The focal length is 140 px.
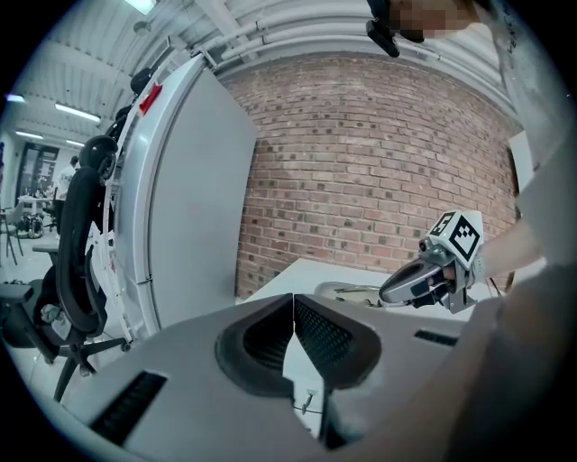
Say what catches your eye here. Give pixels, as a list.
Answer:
- case (348, 292)

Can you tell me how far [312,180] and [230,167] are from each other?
16.82 inches

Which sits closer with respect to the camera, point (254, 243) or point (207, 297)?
point (207, 297)

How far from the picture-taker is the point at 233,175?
624 mm

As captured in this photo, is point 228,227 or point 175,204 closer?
point 175,204

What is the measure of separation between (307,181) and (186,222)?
0.606 meters

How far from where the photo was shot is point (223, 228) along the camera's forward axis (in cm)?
62.6

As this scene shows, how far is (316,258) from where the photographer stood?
0.702 metres

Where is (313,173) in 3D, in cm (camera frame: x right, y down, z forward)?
(13.2, -30.3, 70.8)

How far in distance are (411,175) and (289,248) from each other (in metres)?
0.783

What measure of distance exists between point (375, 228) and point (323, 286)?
1.659 ft

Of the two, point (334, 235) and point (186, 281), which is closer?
point (186, 281)

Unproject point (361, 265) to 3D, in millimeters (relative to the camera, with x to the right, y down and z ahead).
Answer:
(368, 189, 636)

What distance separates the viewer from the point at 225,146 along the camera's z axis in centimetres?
53.5

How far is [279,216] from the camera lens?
0.763 m

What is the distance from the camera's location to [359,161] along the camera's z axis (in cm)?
63.5

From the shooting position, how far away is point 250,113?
83.3 centimetres

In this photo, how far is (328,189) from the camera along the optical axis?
685 millimetres
